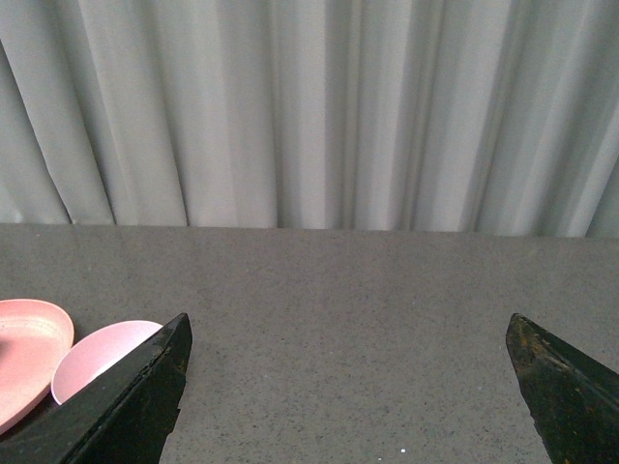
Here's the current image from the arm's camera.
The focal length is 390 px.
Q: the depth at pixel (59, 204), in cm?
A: Estimated at 73.6 centimeters.
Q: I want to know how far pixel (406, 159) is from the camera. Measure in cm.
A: Around 68.4 centimeters.
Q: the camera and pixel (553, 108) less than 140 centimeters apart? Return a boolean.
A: True
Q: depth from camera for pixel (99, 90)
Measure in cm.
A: Estimated at 61.2 centimeters.
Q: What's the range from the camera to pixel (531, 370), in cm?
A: Somewhere near 8.9 centimeters.
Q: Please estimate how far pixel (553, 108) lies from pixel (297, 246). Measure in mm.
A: 472 millimeters
